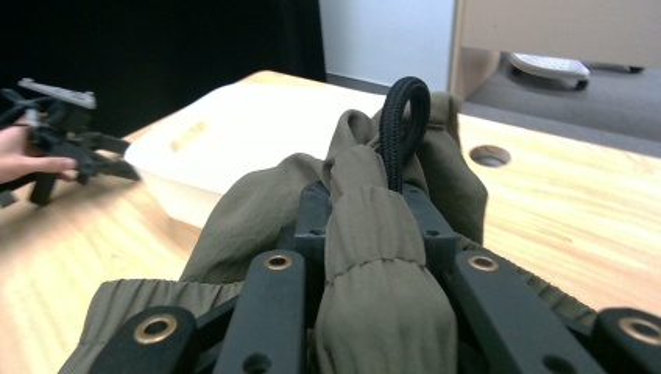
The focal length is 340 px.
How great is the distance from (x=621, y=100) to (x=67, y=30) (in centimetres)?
228.8

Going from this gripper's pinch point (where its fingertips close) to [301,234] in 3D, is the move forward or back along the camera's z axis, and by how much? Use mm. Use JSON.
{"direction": "back", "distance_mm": 31}

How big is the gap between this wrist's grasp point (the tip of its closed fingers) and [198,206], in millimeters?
289

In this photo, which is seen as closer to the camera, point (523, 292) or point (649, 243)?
point (523, 292)

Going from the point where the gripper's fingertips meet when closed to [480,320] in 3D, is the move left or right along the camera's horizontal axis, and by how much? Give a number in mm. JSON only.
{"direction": "right", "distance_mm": 18}

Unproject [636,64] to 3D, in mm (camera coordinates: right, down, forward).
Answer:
(1046, -416, 1147)

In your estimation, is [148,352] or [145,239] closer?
[148,352]

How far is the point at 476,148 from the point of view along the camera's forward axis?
1.469 feet

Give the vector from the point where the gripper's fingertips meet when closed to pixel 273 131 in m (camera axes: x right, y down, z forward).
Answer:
(-0.090, -0.086, 0.379)

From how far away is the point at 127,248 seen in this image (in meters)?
0.392

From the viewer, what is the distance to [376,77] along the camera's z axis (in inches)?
74.17

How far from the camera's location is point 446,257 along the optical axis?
8.1cm

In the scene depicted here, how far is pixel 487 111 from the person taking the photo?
1651 millimetres

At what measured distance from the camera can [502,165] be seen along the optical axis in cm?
41.5

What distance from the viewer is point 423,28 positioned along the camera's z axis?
1.549 m

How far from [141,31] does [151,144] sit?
1221mm

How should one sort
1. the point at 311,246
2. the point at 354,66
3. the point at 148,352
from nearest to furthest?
the point at 148,352 < the point at 311,246 < the point at 354,66

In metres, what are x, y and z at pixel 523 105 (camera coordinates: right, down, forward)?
(0.949, -0.400, 1.654)

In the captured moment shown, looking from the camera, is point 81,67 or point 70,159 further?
point 81,67

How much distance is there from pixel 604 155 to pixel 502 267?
1.472 ft

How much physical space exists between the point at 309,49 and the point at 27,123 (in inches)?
57.24

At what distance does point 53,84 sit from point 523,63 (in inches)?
83.11

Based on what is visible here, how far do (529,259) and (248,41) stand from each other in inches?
68.31

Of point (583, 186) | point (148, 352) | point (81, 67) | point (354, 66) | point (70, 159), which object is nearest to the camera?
point (148, 352)

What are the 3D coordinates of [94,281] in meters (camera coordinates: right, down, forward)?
(-0.253, 0.102, 0.361)

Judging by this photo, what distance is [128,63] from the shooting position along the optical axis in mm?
1343

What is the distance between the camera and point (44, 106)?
427mm
